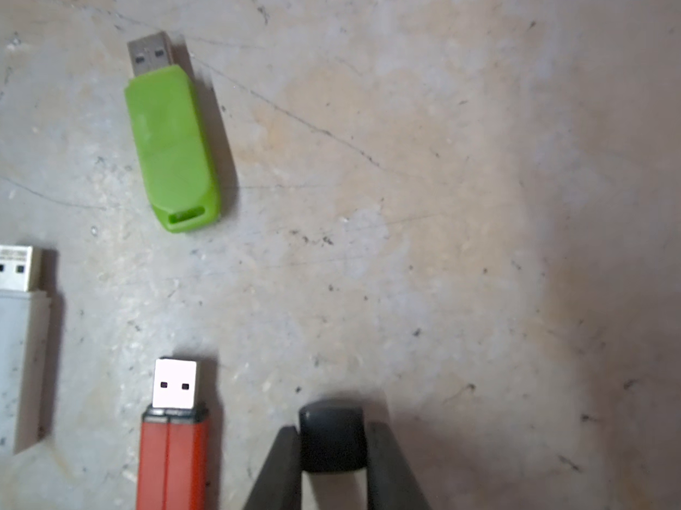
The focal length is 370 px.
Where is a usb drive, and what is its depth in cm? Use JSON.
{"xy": [176, 165], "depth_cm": 10.3}
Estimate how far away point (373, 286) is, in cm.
10.8
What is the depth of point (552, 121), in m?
0.111
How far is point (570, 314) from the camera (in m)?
0.106
